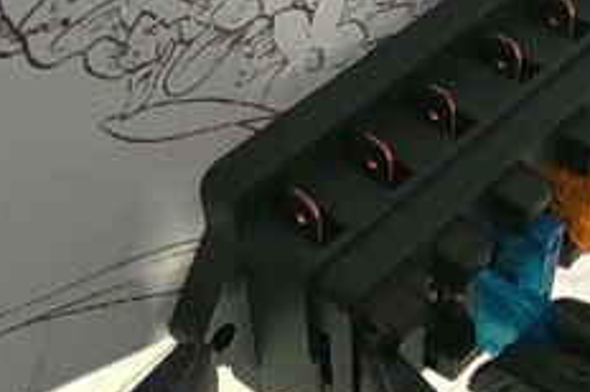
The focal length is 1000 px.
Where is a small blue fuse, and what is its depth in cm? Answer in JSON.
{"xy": [512, 311], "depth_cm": 14.9}
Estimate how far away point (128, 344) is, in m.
0.150
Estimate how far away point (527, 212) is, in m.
0.148
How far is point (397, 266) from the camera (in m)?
0.140
